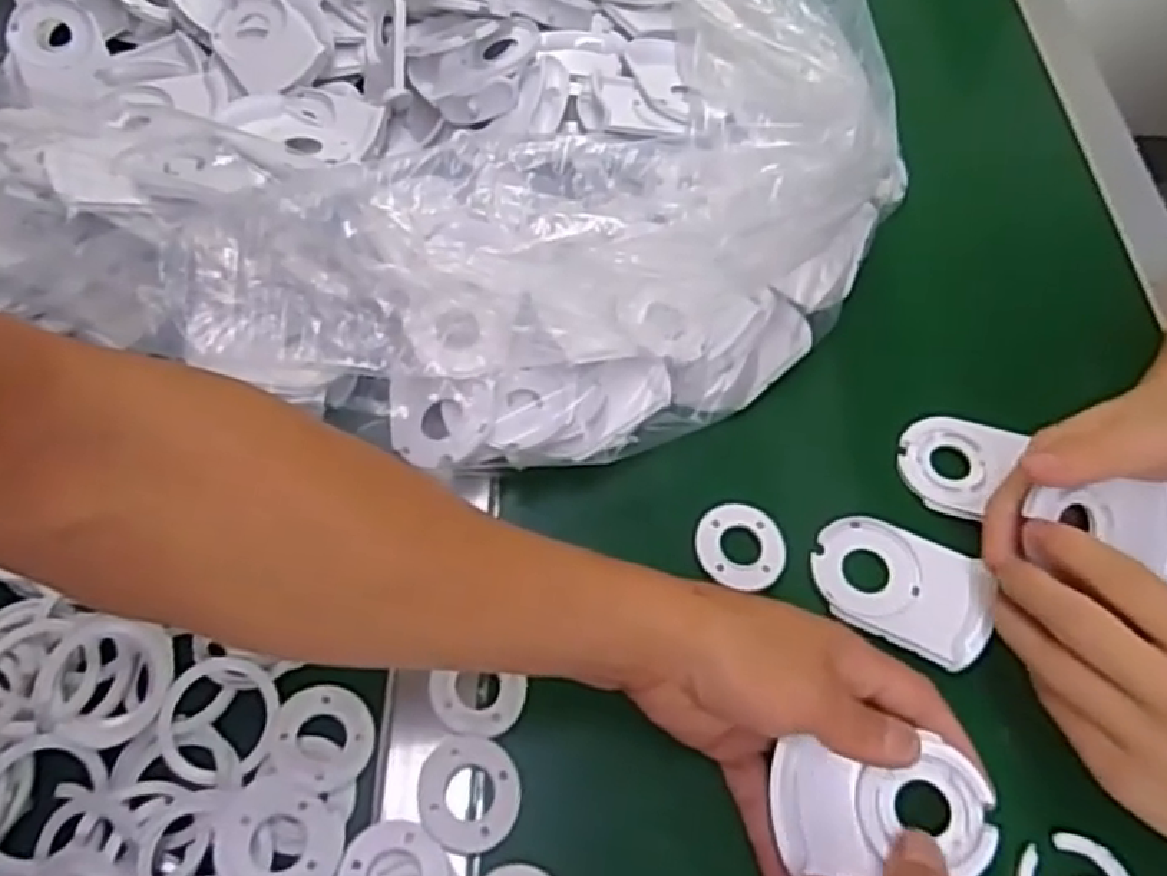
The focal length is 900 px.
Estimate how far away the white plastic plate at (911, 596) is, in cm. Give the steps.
Edges: (811, 554), (992, 628)
Actual span ≈ 9.7 cm
Span in pixels = sqrt((992 - 811)^2 + (628 - 554)^2) = 196 px
Depth = focal length * actual span / span in pixels = 900 * 9.7 / 196 = 44.5 cm
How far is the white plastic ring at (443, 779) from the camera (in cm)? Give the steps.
Edges: (467, 736), (467, 855)
Actual span ≈ 5.2 cm
Span in pixels = 855 - 736 = 119 px
Depth = focal length * actual span / span in pixels = 900 * 5.2 / 119 = 39.3 cm
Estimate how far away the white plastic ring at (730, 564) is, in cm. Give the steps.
Edges: (694, 547), (786, 547)
Actual span ≈ 4.7 cm
Span in pixels = 786 - 694 = 92 px
Depth = focal length * actual span / span in pixels = 900 * 4.7 / 92 = 46.0 cm
